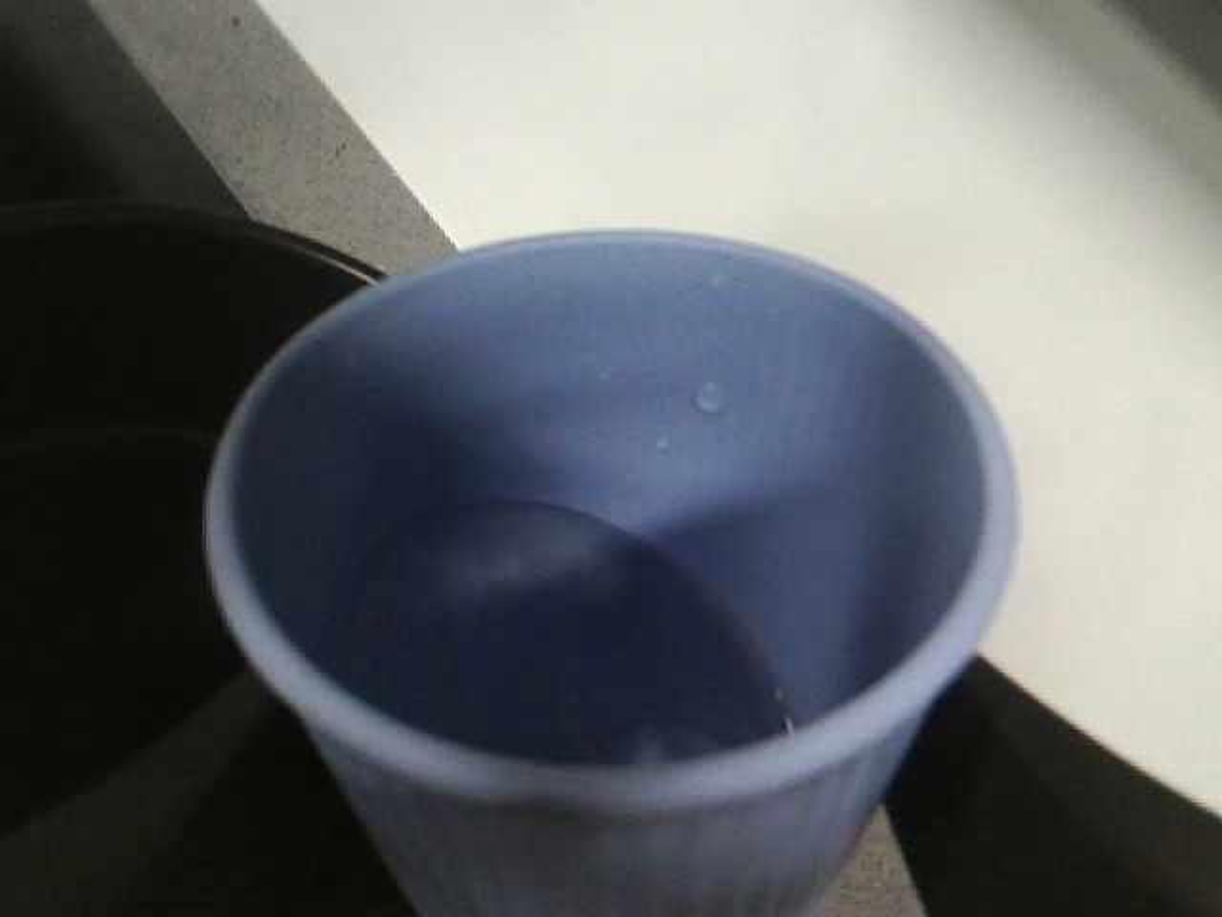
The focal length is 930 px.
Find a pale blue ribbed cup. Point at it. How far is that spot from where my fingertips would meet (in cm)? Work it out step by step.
Where the fingertips would meet: at (623, 692), depth ≈ 11.7 cm
Pale blue ribbed cup: at (613, 556), depth ≈ 14.5 cm
Ahead = object depth - fingertip depth = 14.5 - 11.7 = 2.8 cm
Right of the fingertips ≈ -0.1 cm
Down from the fingertips ≈ -1.3 cm
Total distance = √(ahead² + right² + down²) = √(2.8² + (-0.1)² + (-1.3)²) = 3.1 cm
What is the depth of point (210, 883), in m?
0.080
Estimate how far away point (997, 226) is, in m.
0.352
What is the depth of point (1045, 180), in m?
0.339
